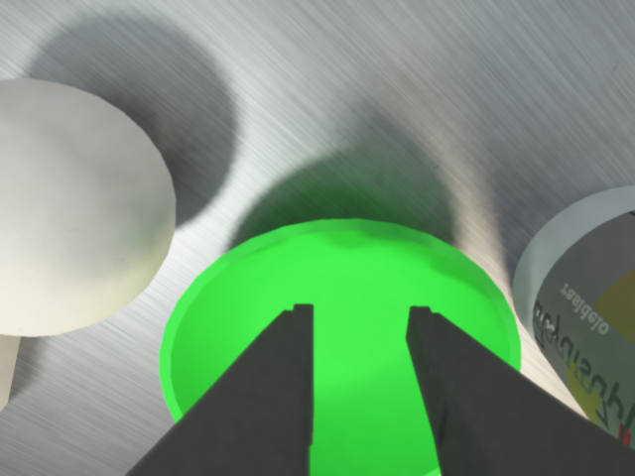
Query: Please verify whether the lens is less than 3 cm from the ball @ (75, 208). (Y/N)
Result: N
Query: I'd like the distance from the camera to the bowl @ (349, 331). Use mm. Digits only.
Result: 147
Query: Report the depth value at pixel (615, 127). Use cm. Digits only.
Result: 12.3
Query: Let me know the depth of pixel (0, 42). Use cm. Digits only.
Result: 11.3
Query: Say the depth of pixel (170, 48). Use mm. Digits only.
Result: 113
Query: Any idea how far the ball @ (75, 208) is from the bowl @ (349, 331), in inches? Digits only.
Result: 3.7
